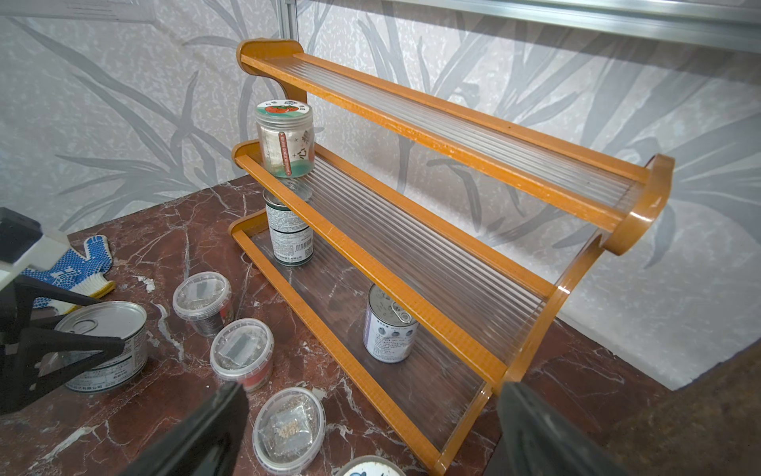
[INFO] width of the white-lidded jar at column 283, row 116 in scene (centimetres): 7.9
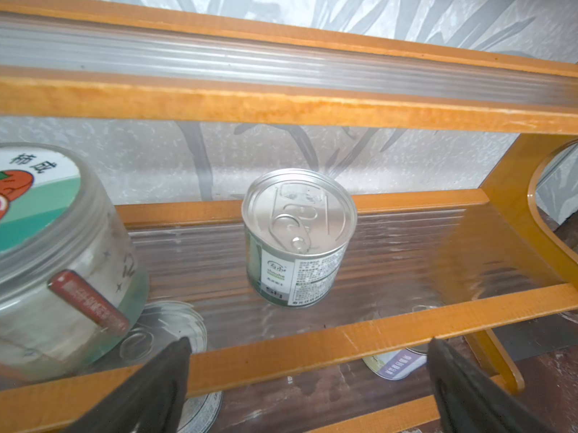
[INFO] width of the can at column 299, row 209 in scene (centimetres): 6.6
